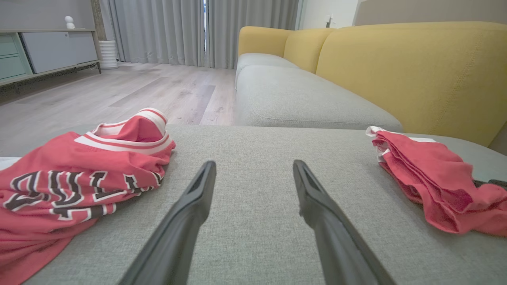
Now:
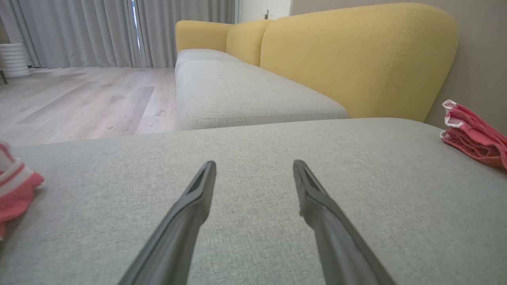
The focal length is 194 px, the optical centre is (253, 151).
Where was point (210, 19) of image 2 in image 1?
[272, 24]
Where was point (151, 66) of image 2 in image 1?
[213, 67]
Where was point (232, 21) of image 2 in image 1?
[292, 27]
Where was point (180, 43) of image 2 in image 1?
[242, 47]
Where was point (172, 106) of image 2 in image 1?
[229, 105]
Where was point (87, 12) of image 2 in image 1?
[167, 16]
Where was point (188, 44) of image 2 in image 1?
[250, 48]
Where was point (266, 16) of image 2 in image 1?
[328, 24]
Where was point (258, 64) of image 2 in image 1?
[314, 71]
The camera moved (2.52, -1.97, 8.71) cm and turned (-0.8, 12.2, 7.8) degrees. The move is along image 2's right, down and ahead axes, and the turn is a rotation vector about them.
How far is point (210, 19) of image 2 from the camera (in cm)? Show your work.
In image 1: (272, 24)
Lens distortion: small
Without the rotation = (272, 24) rotated by (0.8, -12.2, -7.8) degrees = (213, 20)
Shift in x = 213 - 210 = 3 px, too small to triangulate
Estimated depth: about 306.0 cm
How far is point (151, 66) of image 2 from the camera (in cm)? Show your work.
In image 1: (213, 67)
Lens distortion: small
Without the rotation = (213, 67) rotated by (0.8, -12.2, -7.8) degrees = (154, 67)
Shift in x = 154 - 151 = 3 px, too small to triangulate
Estimated depth: about 309.4 cm
